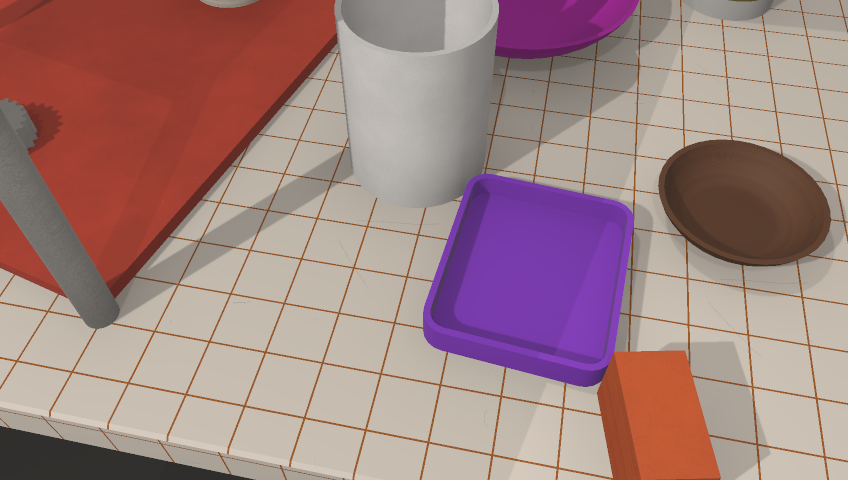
> Which is closer to where the photo was taken from, the spot at pixel (472,315) or the spot at pixel (113,41)?
spot at pixel (472,315)
> What's the z-distance of the tray seen at (532,279) from the camera? In cm, please.
35.8
> Camera distance of the bowl seen at (743,203)? In cm, please.
38.8
